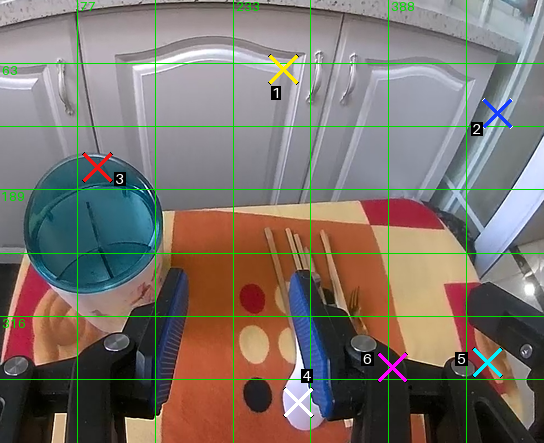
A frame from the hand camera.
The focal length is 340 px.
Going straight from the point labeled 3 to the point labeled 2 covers 90.8 cm.
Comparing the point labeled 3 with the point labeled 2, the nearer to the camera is the point labeled 3.
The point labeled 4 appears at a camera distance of 27.3 cm.
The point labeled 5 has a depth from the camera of 34.0 cm.
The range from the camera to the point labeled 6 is 7.3 cm.
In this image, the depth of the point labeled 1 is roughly 56.5 cm.
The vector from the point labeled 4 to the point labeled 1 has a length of 51.9 cm.
